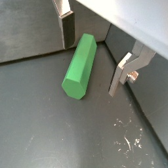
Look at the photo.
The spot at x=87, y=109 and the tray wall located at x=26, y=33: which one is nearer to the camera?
Closer: the spot at x=87, y=109
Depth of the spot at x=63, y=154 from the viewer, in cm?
That's 13.9 centimetres.
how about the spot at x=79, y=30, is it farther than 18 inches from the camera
no
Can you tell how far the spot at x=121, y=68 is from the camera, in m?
That's 0.102 metres.
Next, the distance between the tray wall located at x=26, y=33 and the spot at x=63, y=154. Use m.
0.190 metres or so.
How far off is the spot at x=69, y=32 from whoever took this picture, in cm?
13.8 centimetres or so.
